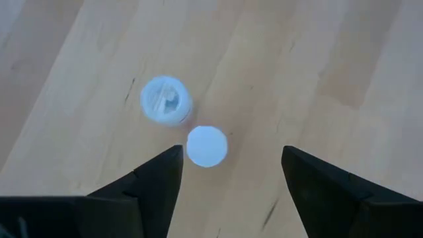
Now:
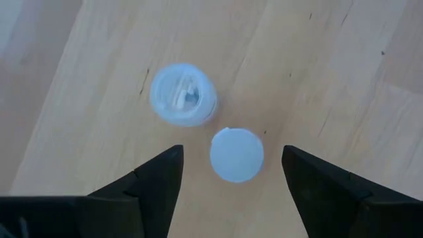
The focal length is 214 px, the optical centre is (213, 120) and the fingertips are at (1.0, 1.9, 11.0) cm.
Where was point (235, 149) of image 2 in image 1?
[206, 142]
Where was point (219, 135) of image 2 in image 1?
[193, 132]
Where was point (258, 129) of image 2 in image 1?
[225, 130]
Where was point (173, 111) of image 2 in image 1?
[156, 114]
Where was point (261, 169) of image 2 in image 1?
[226, 160]
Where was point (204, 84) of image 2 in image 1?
[183, 93]
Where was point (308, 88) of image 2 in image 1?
[265, 99]
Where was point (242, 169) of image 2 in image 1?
[211, 157]
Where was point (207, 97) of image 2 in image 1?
[184, 103]
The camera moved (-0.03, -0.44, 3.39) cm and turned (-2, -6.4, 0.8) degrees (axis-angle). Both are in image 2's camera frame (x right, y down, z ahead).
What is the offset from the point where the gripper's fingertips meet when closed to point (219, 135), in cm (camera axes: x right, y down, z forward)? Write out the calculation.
Same point in image 1: (193, 132)
Lens distortion: small
Without the rotation = (193, 132) rotated by (2, 6.4, -0.8) degrees = (217, 125)
Shift in y = 125 − 135 = -10 px
Pixels from centre = 125 − 120 = 5 px
Depth = (focal length × move down − pixels from centre × move ahead) ÷ shift = (214 × (-0.44) − 5 × 3.39) ÷ (-10) = (-94.16 − 16.95) ÷ (-10) = -111.11 ÷ (-10) = 11.1 cm
Right of the camera = (x − centre x) × depth ÷ focal length = (219 − 213) × 11.1 ÷ 214 = 0.3 cm
Down from the camera = (y − centre y) × depth ÷ focal length = (135 − 120) × 11.1 ÷ 214 = 0.8 cm
From the fingertips = (right, down, depth) − fingertips = (0.3, 0.8, 11.1) − (1.0, 1.9, 11.0) = (-0.7, -1.1, 0.1) cm
If I closed now, would that point be between the fingertips? maybe
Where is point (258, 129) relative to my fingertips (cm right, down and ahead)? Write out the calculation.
Same point in image 1: (225, 130)
Lens distortion: small
Without the rotation = (225, 130) rotated by (2, 6.4, -0.8) degrees = (249, 122)
Shift in x = 249 − 258 = -9 px, too small to triangulate
Depth ≈ 16.3 cm
Right of the camera = (x − centre x) × depth ÷ focal length = (258 − 213) × 16.3 ÷ 214 = 3.4 cm
Down from the camera = (y − centre y) × depth ÷ focal length = (129 − 120) × 16.3 ÷ 214 = 0.7 cm
From the fingertips = (right, down, depth) − fingertips = (3.4, 0.7, 16.3) − (1.0, 1.9, 11.0) = (2.4, -1.2, 5.3) cm
If I closed now, would that point be between the fingertips? no
